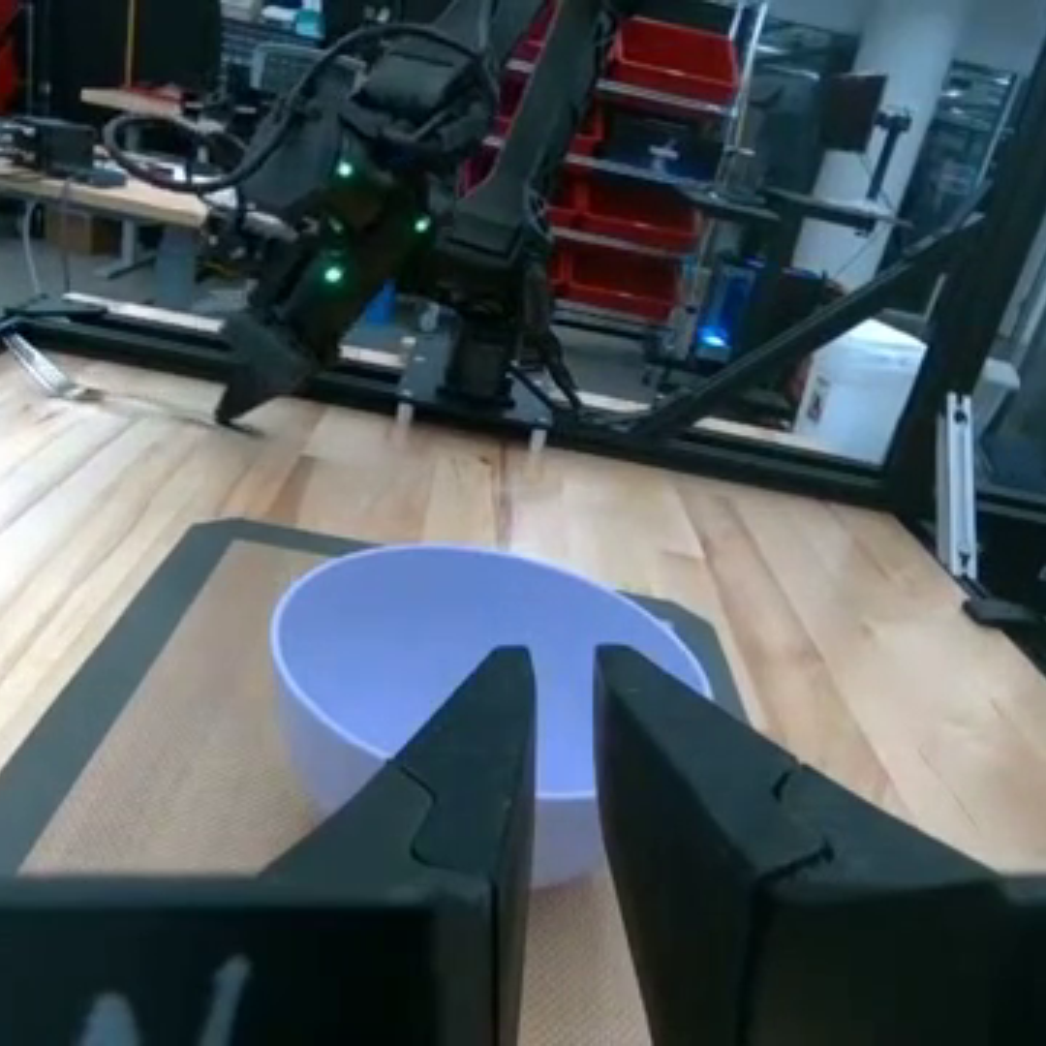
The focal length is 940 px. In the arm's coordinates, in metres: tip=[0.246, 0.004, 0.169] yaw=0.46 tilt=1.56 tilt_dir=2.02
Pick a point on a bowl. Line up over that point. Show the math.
Bowl: pixel (393, 652)
Going straight down, the gripper lands: below the picture
Offset right in the picture ≈ -0.021 m
Offset up in the picture ≈ 0.234 m
Picture right, in the arm's axes = (cos(yaw), sin(yaw)) = (cos(0.46), sin(0.46)) = (0.896, 0.444)
Picture up, in the arm's axes = (-sin(yaw), cos(yaw)) = (-0.444, 0.896)
Move = offset right * picture right + offset up * picture up = -0.021 * (0.896, 0.444) + 0.234 * (-0.444, 0.896) = (-0.123, 0.200) m
Target = tip + move = (0.246, 0.004) + (-0.123, 0.200) = (0.123, 0.204) m
Distance to move = sqrt((-0.123)^2 + 0.200^2) = 0.235 m
Lined up to begin with (within 0.02 m)? 0.235 >= 0.02, so no
